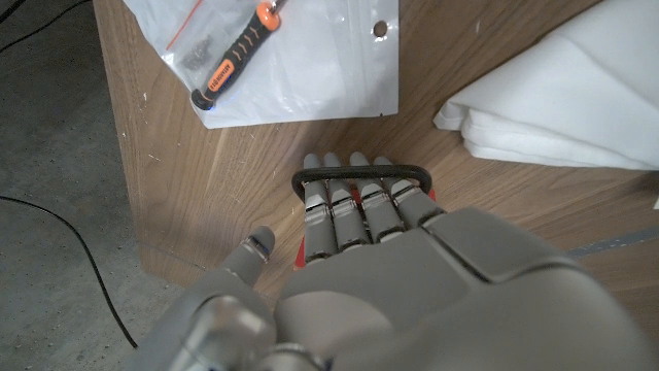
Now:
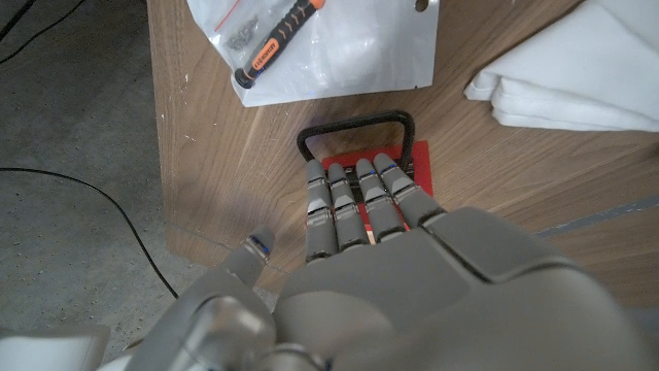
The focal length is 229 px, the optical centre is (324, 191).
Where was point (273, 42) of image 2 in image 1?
[227, 63]
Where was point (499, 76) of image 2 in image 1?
[467, 107]
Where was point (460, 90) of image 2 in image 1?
[429, 118]
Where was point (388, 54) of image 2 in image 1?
[350, 79]
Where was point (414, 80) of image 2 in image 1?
[379, 108]
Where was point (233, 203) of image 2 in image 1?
[205, 225]
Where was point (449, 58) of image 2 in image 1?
[415, 85]
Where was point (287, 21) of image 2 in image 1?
[241, 42]
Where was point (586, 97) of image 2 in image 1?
[557, 132]
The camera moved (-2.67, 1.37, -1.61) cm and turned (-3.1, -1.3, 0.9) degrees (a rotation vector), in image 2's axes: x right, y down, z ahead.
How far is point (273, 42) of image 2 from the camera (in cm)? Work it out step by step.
In image 1: (227, 63)
Lens distortion: small, but non-square pixels can throw off triangulation
Depth ≈ 17.3 cm
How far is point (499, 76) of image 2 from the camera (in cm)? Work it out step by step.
In image 1: (467, 107)
Lens distortion: small, but non-square pixels can throw off triangulation
Depth ≈ 15.6 cm
